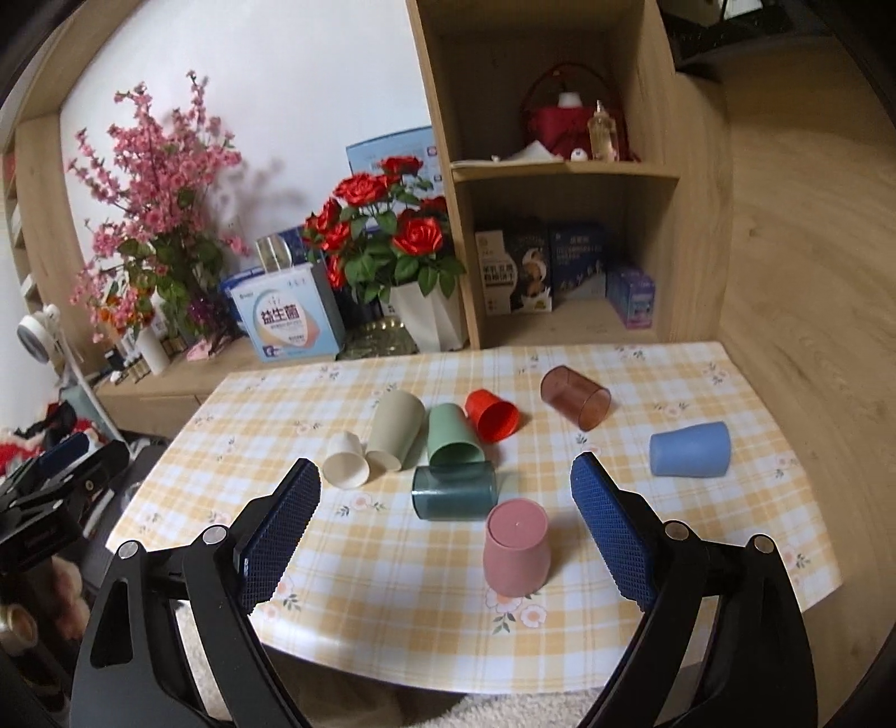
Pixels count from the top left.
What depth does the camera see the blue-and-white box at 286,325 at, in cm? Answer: Close to 83.1cm.
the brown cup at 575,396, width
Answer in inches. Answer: About 2.6in.
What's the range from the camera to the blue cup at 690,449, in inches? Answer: 13.1in from the camera.
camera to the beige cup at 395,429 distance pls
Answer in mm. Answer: 471mm, roughly.
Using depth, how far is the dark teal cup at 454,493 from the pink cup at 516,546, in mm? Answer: 121mm
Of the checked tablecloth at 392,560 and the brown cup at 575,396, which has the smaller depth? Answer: The nearer one is the checked tablecloth.
